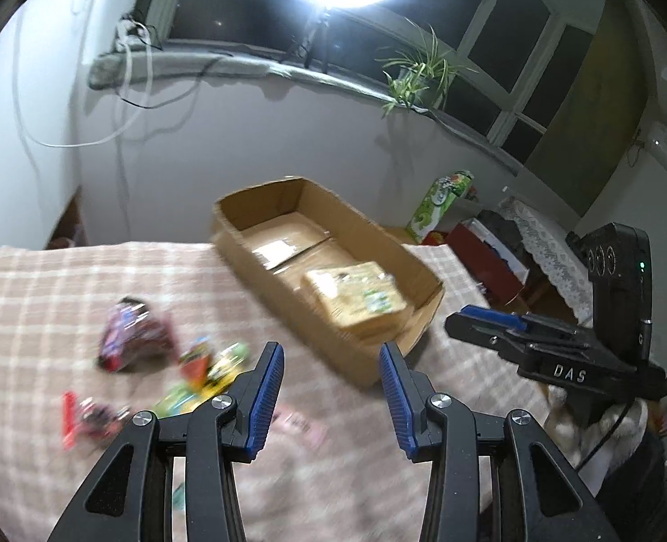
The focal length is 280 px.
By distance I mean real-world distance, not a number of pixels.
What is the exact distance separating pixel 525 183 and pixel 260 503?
1.385 meters

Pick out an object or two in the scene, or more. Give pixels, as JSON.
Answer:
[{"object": "worktop", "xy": [33, 303]}]

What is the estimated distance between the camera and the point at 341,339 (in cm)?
22.6

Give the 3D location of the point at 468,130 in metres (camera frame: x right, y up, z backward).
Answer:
(0.965, 1.007, -1.620)

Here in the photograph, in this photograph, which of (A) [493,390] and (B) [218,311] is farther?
(A) [493,390]

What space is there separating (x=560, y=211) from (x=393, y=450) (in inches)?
73.14

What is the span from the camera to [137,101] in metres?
0.400

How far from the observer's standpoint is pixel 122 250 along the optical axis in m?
0.257

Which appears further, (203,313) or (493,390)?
(493,390)

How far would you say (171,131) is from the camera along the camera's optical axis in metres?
0.495

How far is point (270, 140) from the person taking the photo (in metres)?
0.614

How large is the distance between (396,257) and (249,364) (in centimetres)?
22.6

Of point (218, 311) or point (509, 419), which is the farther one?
point (218, 311)

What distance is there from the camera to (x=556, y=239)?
0.935 meters

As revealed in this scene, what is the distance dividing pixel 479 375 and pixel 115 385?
41.9 cm

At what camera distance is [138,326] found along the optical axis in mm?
175

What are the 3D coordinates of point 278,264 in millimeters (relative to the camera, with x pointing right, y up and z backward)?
(-66, 8, -327)

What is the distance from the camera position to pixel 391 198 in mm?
899
